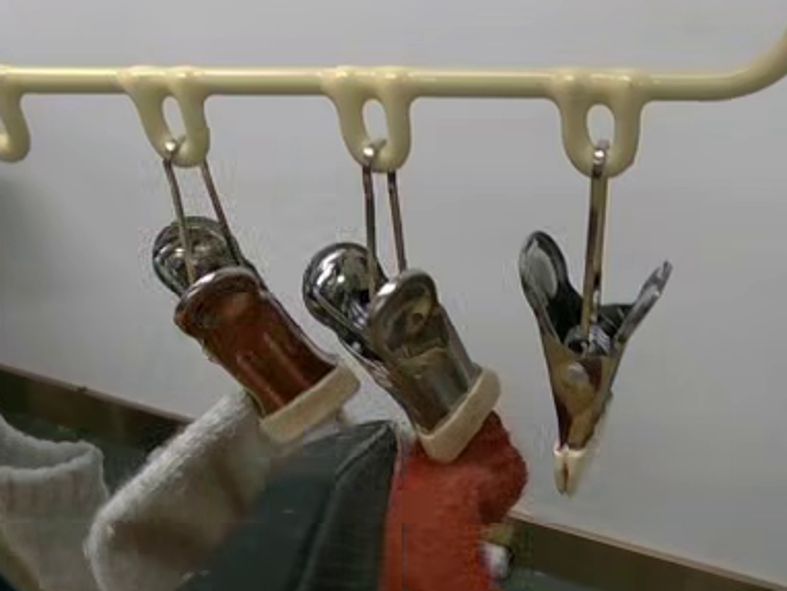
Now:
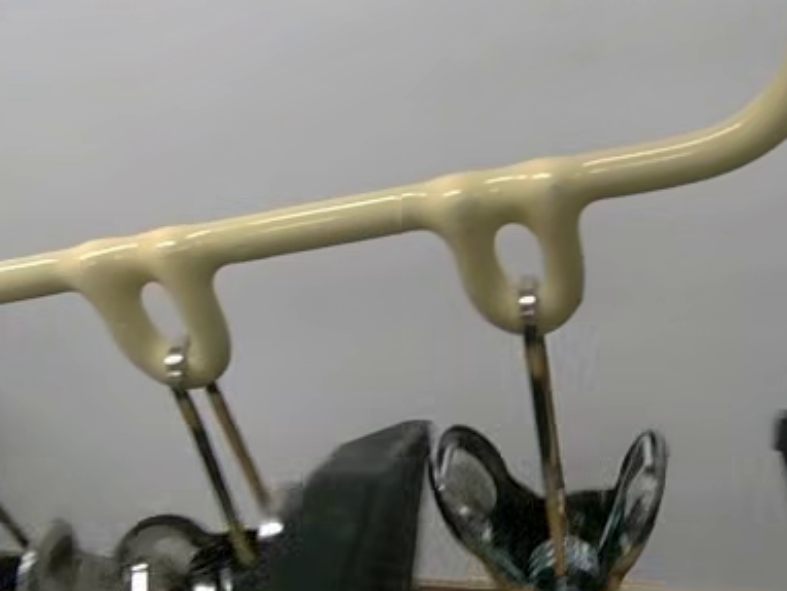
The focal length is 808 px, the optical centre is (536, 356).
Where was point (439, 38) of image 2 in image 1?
out of view
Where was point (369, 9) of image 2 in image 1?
out of view
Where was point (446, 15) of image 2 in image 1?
out of view
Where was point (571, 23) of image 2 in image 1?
out of view
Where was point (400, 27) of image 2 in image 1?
out of view
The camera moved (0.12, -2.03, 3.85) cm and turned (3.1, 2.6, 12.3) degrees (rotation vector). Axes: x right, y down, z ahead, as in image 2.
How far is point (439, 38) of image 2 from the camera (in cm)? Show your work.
Match in image 1: out of view, so can't triangulate
Estimated depth ≈ 64.8 cm
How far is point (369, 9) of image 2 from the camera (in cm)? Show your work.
Match in image 1: out of view, so can't triangulate
Estimated depth ≈ 64.5 cm
